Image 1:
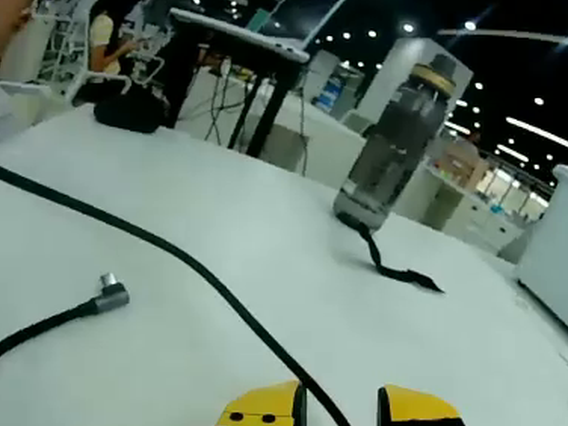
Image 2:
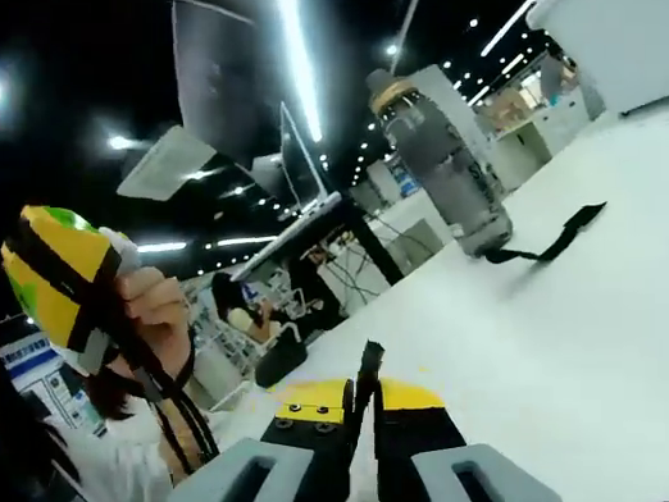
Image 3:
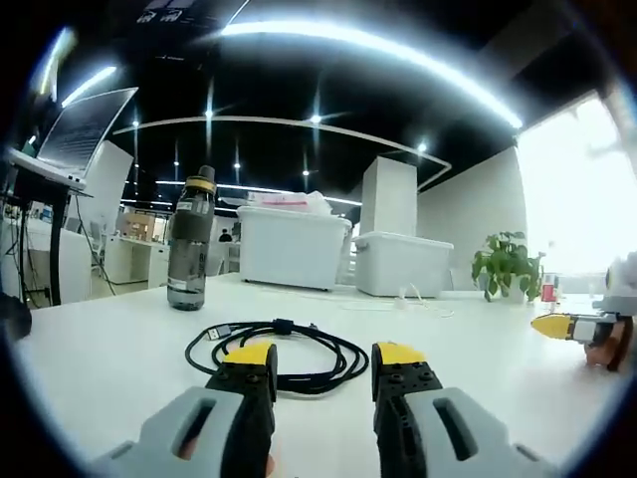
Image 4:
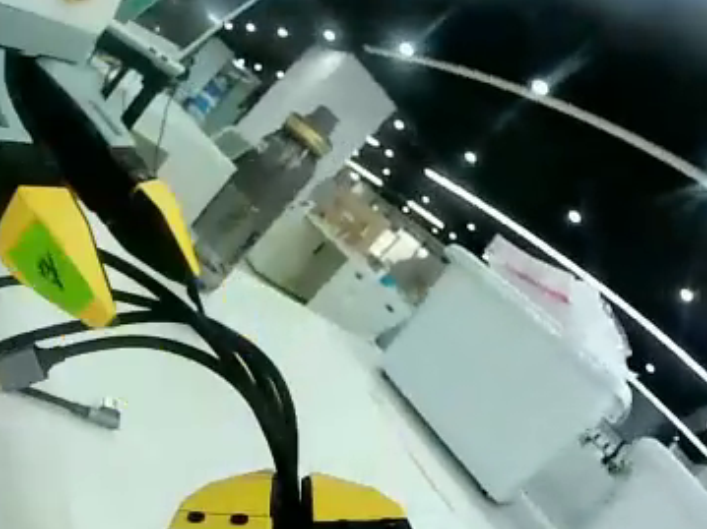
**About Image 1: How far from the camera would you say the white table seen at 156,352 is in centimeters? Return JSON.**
{"answer_cm": 12.8}

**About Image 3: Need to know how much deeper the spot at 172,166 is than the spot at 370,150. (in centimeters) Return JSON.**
{"answer_cm": 65.0}

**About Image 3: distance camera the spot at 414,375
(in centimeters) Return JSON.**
{"answer_cm": 7.1}

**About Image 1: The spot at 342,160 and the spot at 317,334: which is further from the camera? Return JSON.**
{"answer": "spot at 342,160"}

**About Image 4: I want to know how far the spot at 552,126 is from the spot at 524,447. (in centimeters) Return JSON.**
{"answer_cm": 375.0}

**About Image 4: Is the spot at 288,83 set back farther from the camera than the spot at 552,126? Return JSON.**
{"answer": true}

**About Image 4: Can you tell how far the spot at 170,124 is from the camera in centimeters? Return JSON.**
{"answer_cm": 183.2}

